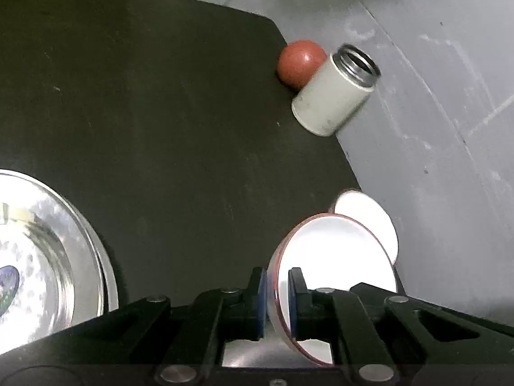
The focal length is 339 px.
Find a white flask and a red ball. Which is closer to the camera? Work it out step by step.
White flask: at (336, 93), depth ≈ 37.2 cm
Red ball: at (301, 63), depth ≈ 40.9 cm
Comparison: 37.2 < 40.9
Closer to the camera: white flask
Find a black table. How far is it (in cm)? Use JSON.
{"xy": [131, 100], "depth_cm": 30.2}
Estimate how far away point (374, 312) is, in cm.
9.8
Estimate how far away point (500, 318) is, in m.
0.270
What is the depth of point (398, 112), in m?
0.367
